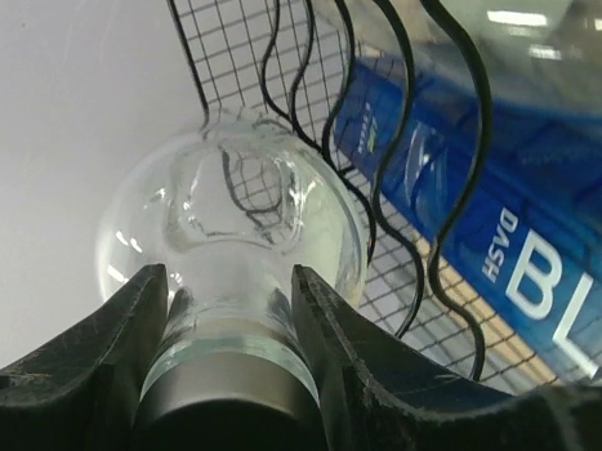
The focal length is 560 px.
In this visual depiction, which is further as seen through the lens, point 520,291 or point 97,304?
point 97,304

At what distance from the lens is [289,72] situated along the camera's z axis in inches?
19.68

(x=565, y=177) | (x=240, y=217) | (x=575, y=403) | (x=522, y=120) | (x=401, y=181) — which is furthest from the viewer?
(x=401, y=181)

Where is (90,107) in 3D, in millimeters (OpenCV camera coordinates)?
(-180, -101, 459)

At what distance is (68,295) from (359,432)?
467 mm

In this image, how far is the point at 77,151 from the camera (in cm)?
46.7

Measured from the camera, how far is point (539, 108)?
0.235m

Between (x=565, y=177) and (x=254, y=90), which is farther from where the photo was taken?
(x=254, y=90)

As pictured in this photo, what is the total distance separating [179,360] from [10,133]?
42.8 centimetres

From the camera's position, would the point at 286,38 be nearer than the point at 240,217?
No

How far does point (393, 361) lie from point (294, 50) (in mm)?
435

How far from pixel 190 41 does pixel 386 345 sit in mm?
417

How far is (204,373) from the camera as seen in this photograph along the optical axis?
90 mm

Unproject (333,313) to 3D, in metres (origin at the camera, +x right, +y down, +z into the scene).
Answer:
(0.007, 0.019, 0.125)

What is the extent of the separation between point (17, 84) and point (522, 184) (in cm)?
39.9

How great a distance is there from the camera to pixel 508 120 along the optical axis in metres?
0.243

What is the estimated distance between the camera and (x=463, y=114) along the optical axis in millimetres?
252

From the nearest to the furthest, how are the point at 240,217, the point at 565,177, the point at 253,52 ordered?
the point at 240,217 → the point at 565,177 → the point at 253,52

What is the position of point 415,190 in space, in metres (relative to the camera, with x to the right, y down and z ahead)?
(0.054, -0.017, 0.279)

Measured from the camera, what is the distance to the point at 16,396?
7.1 centimetres

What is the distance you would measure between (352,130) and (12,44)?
0.964 ft

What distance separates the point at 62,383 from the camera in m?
0.080

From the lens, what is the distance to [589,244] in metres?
0.189
